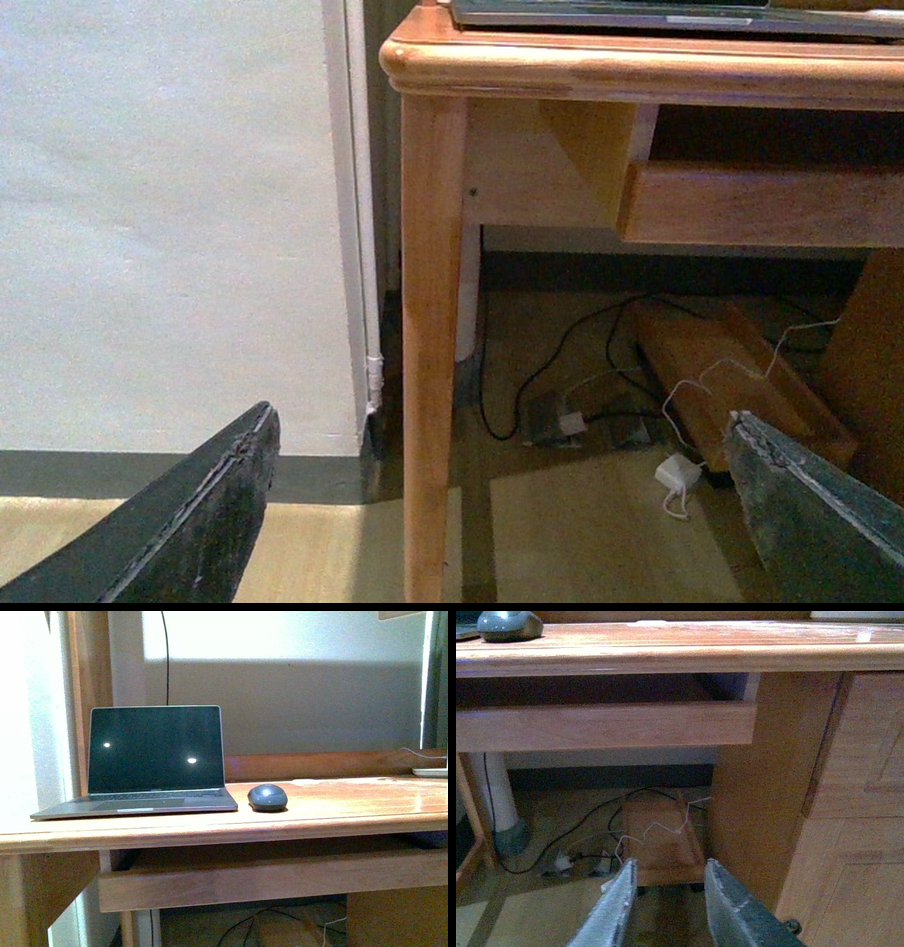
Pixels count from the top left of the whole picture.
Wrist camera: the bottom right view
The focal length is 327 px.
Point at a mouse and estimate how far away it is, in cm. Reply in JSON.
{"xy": [509, 621], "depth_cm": 37.7}
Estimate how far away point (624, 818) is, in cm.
120.7
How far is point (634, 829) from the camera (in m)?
1.15
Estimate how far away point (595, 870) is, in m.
1.07
